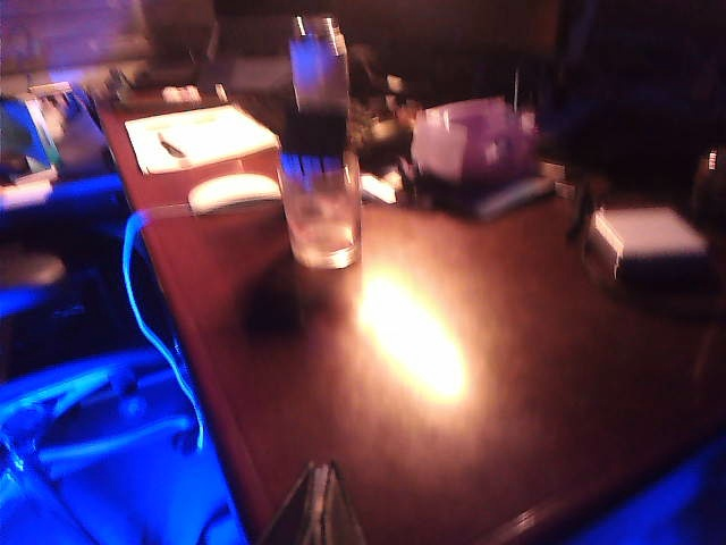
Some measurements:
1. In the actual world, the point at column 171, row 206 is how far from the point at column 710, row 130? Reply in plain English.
Measured point to point, the point at column 171, row 206 and the point at column 710, row 130 are 70.7 cm apart.
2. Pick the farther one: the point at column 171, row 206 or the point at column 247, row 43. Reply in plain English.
In terms of distance to the camera, between the point at column 171, row 206 and the point at column 247, row 43 the larger belongs to the point at column 247, row 43.
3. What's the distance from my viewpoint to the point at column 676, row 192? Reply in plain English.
Looking through the camera, the point at column 676, row 192 is about 61.8 cm away.
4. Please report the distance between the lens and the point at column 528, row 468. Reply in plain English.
In camera coordinates, the point at column 528, row 468 has a depth of 29.1 cm.
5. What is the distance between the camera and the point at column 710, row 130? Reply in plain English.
Along the camera's viewing axis, the point at column 710, row 130 is 67.8 cm out.
